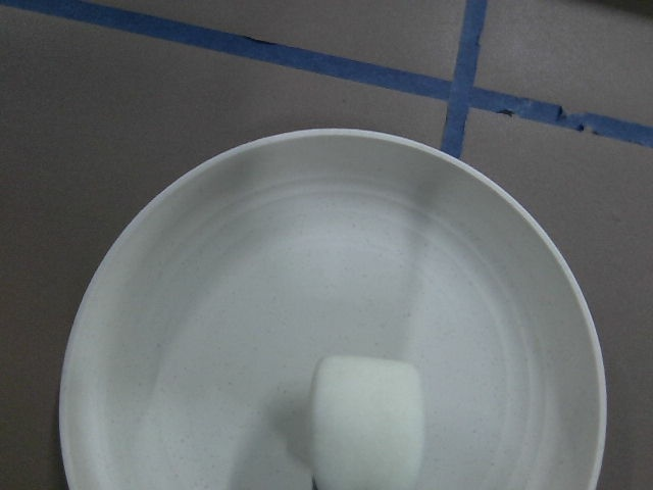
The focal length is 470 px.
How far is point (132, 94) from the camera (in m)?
0.213
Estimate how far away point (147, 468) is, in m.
0.186
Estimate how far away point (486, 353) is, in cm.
20.0
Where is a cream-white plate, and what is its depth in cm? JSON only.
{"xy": [307, 245], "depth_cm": 20.3}
